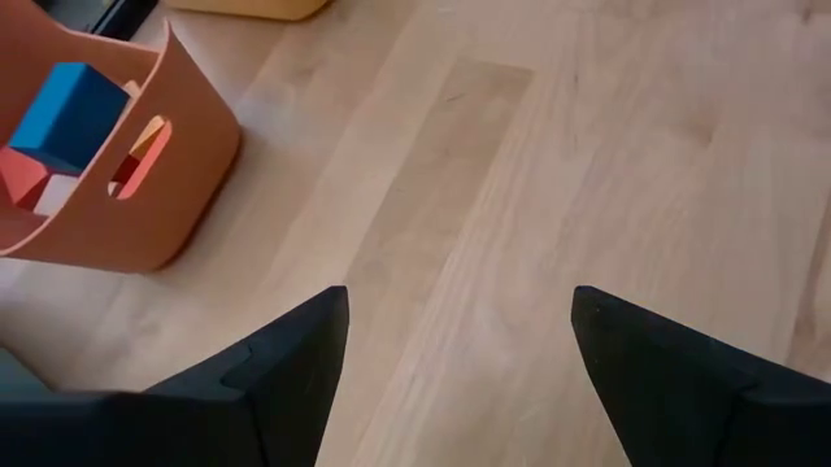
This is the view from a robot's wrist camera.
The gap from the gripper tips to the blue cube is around 272 mm.
